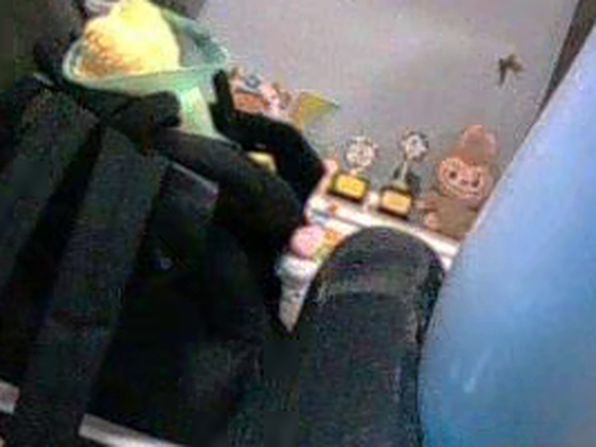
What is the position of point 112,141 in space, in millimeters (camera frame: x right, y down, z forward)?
(-122, -56, 631)

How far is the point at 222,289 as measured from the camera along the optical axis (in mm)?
708

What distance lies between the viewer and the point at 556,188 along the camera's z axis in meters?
0.059

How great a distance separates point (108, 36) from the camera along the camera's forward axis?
641 mm

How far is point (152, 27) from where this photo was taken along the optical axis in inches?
25.87

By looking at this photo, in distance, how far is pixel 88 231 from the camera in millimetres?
612

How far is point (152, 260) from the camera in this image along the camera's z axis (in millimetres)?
653

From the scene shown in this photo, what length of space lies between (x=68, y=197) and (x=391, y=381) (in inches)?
23.53

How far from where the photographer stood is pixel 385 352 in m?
0.068

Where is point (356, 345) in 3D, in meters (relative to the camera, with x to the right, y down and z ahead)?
(0.004, 0.009, 0.069)

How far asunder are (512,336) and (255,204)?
632 mm

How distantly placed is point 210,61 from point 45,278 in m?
0.197

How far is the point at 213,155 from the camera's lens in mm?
666

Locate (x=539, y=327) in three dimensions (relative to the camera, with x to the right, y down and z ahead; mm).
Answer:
(16, 7, 59)

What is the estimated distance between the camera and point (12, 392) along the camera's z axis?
0.679m
